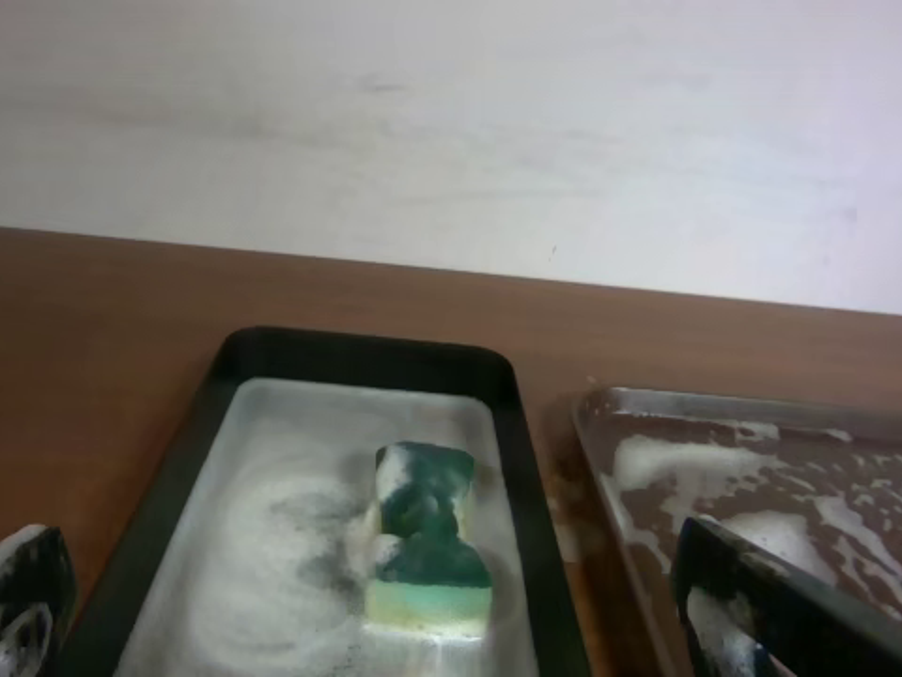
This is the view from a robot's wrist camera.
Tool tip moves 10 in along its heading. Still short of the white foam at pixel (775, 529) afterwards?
No
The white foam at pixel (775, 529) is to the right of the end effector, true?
Yes
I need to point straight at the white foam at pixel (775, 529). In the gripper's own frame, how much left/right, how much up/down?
Right 8.8 in / down 6.8 in
